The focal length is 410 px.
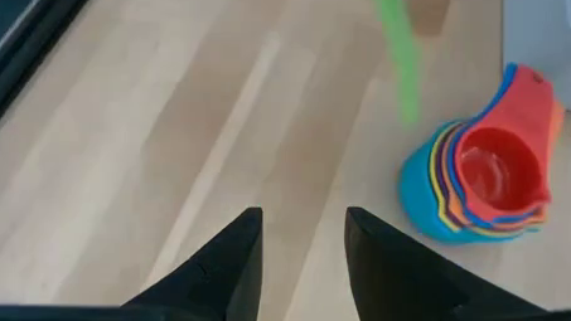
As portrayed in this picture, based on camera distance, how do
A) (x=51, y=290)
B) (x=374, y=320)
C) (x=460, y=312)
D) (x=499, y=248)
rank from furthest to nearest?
(x=499, y=248) > (x=51, y=290) > (x=374, y=320) > (x=460, y=312)

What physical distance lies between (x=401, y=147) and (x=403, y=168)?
0.03 meters

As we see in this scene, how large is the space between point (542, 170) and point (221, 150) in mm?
217

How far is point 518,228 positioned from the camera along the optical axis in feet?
0.86

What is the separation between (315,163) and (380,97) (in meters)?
0.09

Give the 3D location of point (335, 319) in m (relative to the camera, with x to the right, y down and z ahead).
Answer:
(0.034, 0.107, 0.279)

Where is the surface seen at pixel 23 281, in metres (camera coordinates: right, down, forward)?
(-0.165, 0.076, 0.248)

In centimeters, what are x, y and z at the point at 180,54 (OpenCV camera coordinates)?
(-8.5, -8.6, 32.4)

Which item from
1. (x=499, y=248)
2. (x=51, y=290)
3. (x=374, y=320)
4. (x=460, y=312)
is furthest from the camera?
(x=499, y=248)

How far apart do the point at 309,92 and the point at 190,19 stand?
0.385 ft

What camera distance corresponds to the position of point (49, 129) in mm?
283

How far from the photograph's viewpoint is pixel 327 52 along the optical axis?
351mm

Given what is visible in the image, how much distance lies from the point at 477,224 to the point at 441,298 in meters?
0.21

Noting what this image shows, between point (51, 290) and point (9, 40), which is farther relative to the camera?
point (9, 40)

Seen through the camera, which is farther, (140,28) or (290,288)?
(140,28)

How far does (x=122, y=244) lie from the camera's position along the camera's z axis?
0.27 meters

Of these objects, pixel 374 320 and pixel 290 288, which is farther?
pixel 290 288

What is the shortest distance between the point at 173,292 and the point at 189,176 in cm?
23.7

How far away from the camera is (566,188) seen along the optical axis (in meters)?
0.35

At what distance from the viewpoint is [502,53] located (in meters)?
0.39

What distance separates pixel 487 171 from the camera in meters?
0.29

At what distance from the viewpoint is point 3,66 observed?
0.910 feet

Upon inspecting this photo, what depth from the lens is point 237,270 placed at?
2.74 inches
